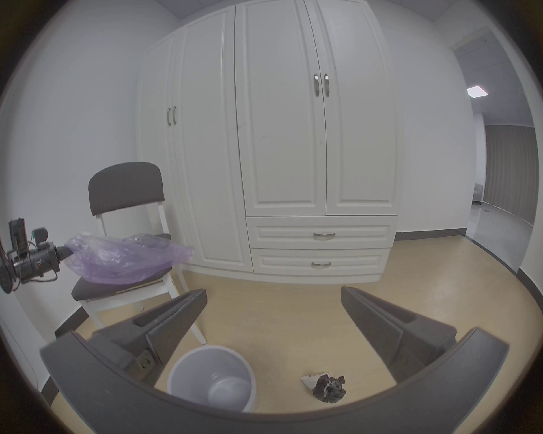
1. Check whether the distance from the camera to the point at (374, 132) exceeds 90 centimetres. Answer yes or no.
No
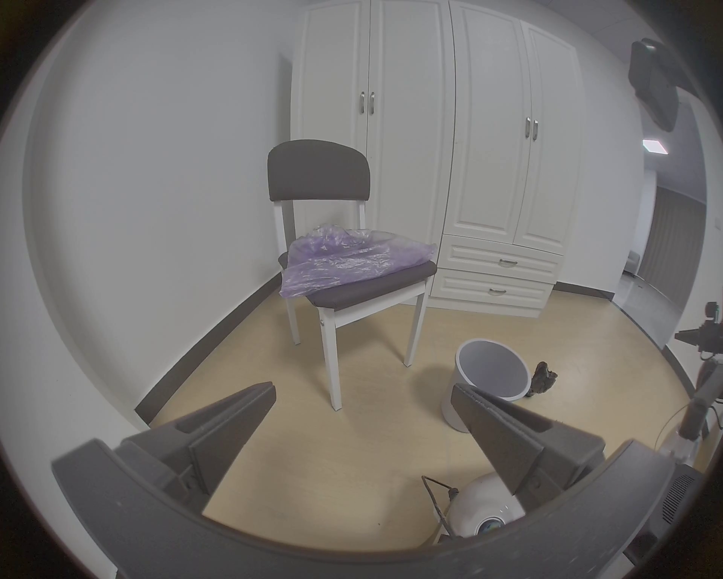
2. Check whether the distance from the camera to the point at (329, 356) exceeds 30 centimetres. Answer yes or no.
Yes
